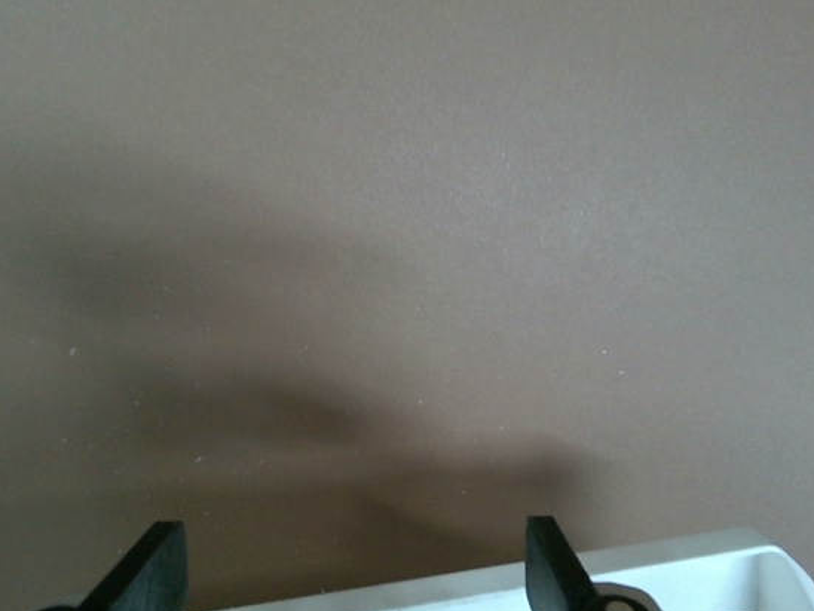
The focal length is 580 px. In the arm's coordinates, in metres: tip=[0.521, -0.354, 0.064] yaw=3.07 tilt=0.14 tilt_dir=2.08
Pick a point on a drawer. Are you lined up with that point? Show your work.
Drawer: pixel (510, 605)
Where the gripper would land: (356, 434)
Error right in the image ~ 0.044 m
Error up in the image ~ -0.025 m
Image right, in the arm's axes = (cos(yaw), sin(yaw)) = (cos(3.07), sin(3.07)) = (-0.997, 0.072)
Image up, in the arm's axes = (-sin(yaw), cos(yaw)) = (-0.072, -0.997)
Move = error right * image right + error up * image up = 0.044 * (-0.997, 0.072) + (-0.025) * (-0.072, -0.997) = (-0.042, 0.028) m
Target = tip + move = (0.521, -0.354) + (-0.042, 0.028) = (0.479, -0.326) m
Length of the move = sqrt((-0.042)**2 + 0.028**2) = 0.050 m
Lined up (within 0.02 m)? 0.050 >= 0.02, so no
